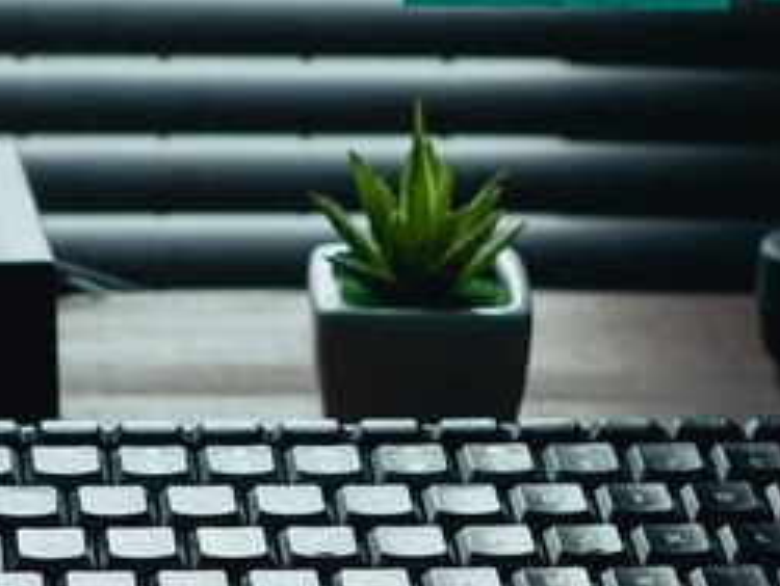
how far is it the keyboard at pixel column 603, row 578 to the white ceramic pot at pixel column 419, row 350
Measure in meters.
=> 0.127 m
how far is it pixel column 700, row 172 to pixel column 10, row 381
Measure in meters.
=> 0.260 m
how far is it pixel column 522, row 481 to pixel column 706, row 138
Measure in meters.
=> 0.271 m
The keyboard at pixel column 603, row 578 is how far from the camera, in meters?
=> 0.848 m
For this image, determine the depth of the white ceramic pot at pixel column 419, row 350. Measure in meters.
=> 0.955 m
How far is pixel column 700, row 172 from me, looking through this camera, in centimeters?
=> 112.6 cm
